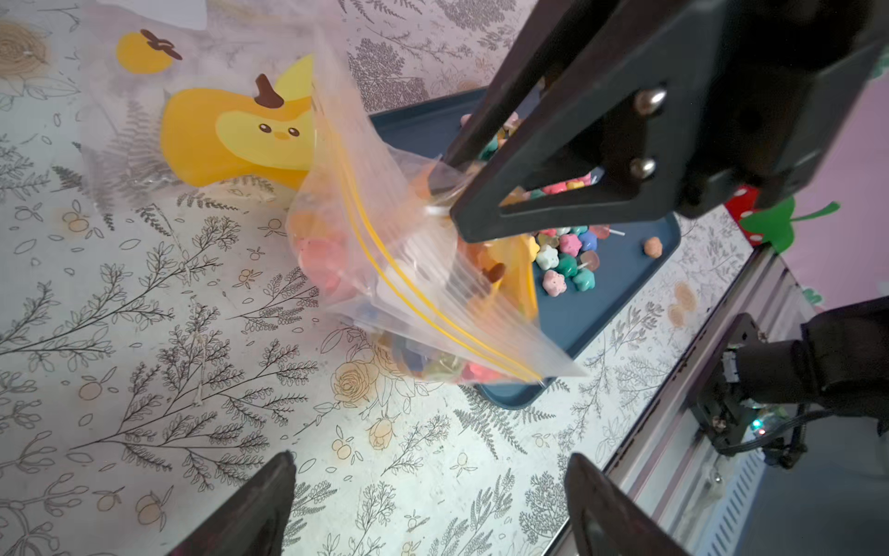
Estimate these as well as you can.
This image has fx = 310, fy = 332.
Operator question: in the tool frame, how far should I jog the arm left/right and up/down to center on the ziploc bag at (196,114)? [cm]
left 14.8 centimetres / up 9.1 centimetres
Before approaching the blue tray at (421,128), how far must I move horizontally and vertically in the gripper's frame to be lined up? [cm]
left 1.2 centimetres / up 8.1 centimetres
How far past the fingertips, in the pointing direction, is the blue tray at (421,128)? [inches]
approximately 10.9 inches
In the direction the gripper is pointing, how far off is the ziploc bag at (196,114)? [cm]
approximately 15.7 centimetres
